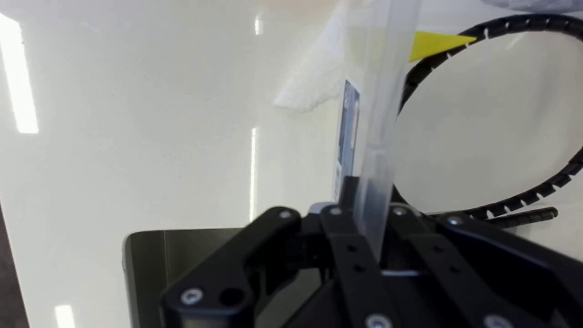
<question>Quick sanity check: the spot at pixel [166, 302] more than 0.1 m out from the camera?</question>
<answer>No</answer>
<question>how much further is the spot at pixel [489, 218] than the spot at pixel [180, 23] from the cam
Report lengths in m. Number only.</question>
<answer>0.091</answer>
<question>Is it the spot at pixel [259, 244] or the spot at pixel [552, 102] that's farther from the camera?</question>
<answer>spot at pixel [552, 102]</answer>
